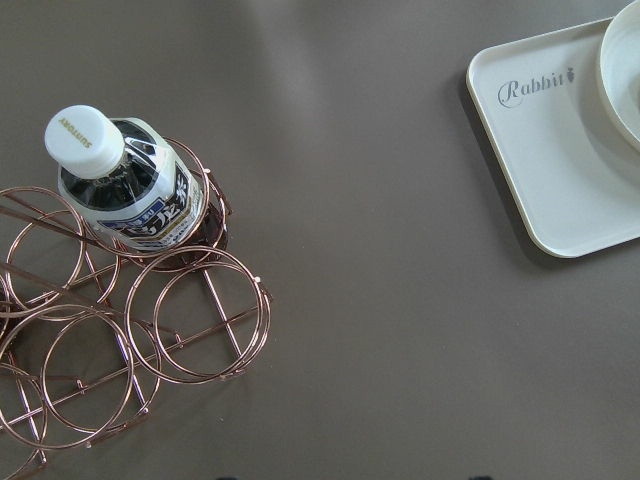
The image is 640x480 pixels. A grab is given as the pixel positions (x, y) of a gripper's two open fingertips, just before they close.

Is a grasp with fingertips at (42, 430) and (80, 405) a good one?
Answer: No

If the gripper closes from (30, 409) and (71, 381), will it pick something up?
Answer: Yes

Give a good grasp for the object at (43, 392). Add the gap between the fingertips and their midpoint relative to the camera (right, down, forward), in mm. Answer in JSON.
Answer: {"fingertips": [[29, 404], [68, 380]], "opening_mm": 35, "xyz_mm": [-223, 123, 381]}

